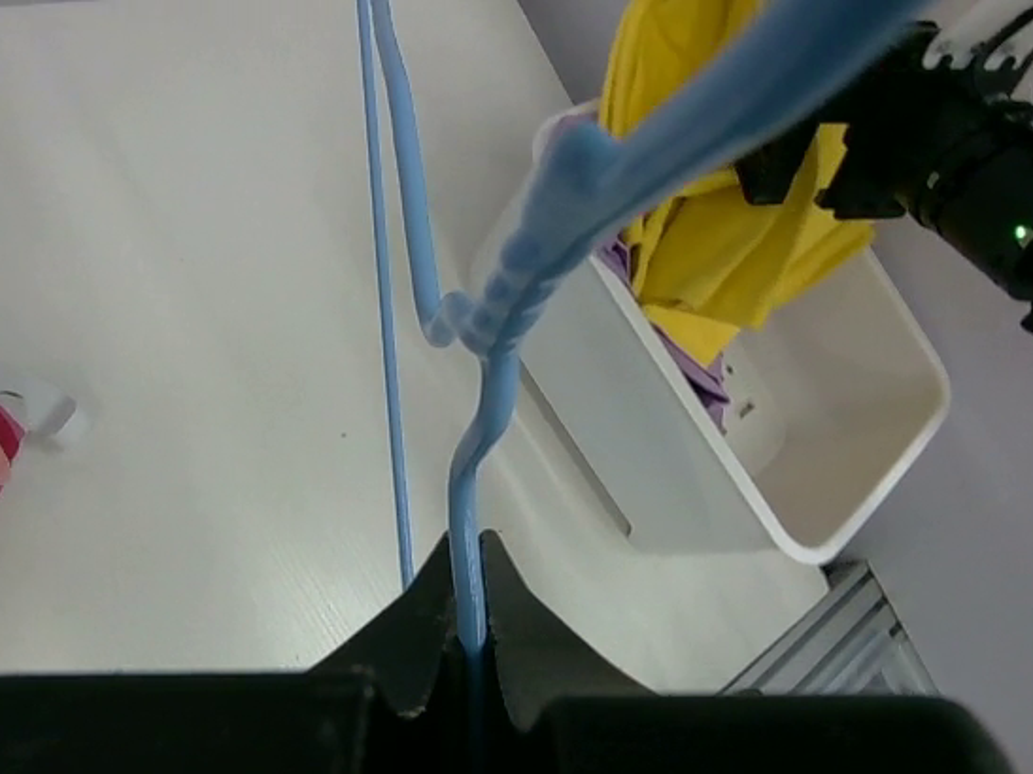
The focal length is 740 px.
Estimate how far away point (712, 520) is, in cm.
51.8
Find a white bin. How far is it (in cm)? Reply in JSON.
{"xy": [837, 387], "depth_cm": 66.2}
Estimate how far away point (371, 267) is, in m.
0.585
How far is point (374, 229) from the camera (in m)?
0.588
